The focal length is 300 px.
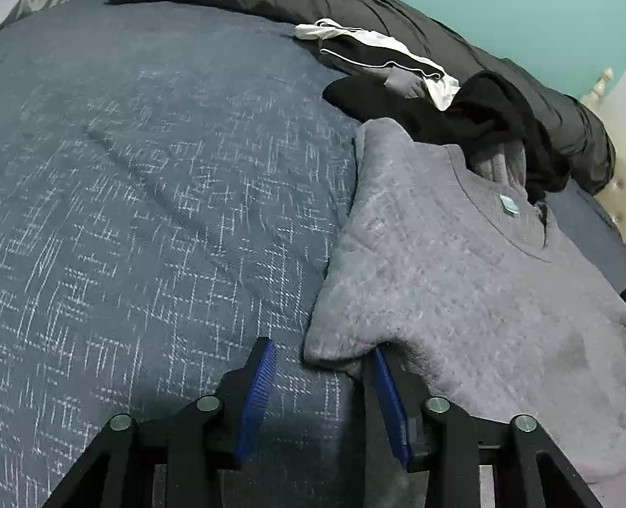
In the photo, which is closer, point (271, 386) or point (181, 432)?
point (181, 432)

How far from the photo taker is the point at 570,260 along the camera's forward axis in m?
0.302

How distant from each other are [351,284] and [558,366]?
186 millimetres

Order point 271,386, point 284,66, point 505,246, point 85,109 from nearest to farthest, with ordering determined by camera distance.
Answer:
point 271,386, point 85,109, point 505,246, point 284,66

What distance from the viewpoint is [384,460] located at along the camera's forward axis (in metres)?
0.096

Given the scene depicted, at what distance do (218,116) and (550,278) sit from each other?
34.1 centimetres

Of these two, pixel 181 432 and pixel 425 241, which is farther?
pixel 425 241

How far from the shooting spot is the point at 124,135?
158mm

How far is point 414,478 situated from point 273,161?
18.9 cm

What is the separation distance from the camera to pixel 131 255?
0.115 meters

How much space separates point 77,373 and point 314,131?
0.228 metres

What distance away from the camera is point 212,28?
1.153 feet

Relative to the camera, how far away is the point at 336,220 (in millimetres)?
174

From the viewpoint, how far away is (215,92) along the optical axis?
22.8 centimetres

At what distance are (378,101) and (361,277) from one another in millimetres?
239

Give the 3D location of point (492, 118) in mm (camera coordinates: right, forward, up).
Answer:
(214, 297, 166)

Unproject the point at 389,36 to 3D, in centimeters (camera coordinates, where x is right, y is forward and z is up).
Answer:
(16.0, 51.9, 46.7)

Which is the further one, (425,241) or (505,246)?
(505,246)

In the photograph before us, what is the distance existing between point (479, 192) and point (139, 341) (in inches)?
12.07

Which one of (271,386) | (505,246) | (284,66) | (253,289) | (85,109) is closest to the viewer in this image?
(271,386)

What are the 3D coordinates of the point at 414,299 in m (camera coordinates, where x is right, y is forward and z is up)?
(0.047, 0.137, -0.021)

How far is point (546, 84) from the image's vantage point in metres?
0.726

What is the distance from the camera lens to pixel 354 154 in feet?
0.756
